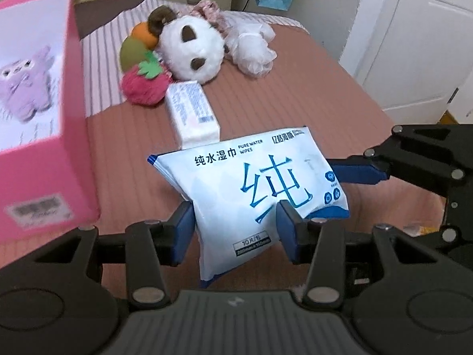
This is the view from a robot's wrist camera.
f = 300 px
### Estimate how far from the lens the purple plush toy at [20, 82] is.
0.285 m

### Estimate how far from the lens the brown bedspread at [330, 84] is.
0.418 m

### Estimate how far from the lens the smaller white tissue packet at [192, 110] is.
0.307 m

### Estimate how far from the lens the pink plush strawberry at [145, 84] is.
0.307 m

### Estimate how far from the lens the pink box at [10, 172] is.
0.148 m

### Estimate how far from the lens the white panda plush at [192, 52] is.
0.324 m

